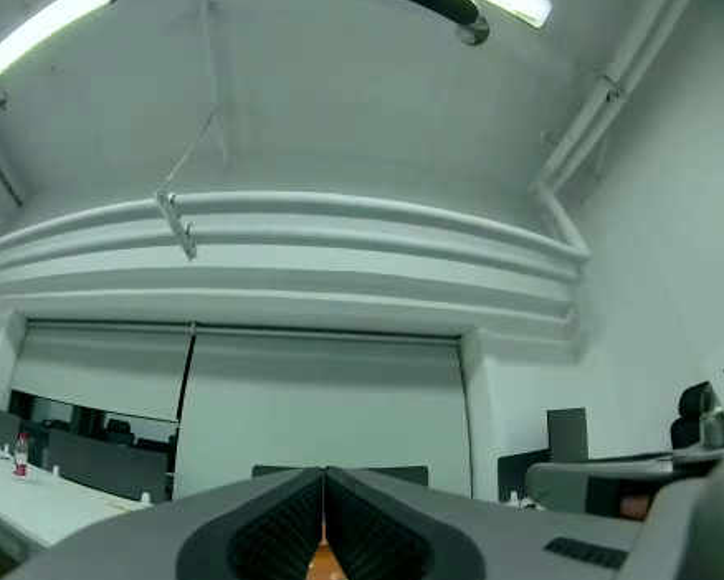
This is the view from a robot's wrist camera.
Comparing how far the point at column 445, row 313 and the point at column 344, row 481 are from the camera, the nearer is the point at column 344, row 481.
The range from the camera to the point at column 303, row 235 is 1.2 meters.
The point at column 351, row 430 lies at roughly 1.3 meters from the camera.
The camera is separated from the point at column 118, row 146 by 1.6 meters.
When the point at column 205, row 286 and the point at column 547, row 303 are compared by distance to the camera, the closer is the point at column 205, row 286.
